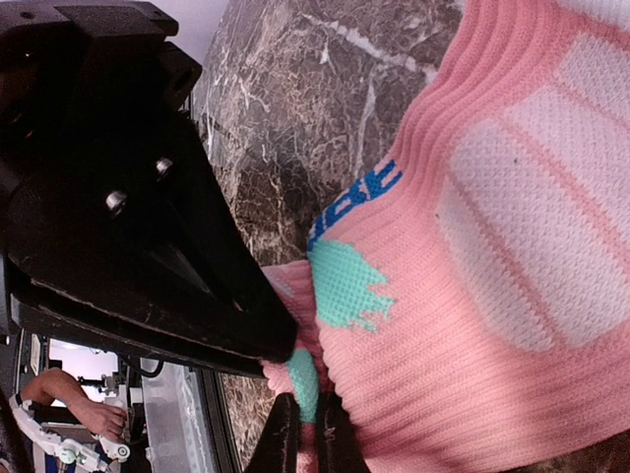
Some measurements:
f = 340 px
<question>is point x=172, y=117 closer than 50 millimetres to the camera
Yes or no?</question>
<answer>no</answer>
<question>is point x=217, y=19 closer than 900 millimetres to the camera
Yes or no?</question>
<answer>yes</answer>
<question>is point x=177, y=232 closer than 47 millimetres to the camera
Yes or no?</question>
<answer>no</answer>
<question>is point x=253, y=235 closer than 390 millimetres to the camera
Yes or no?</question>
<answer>yes</answer>
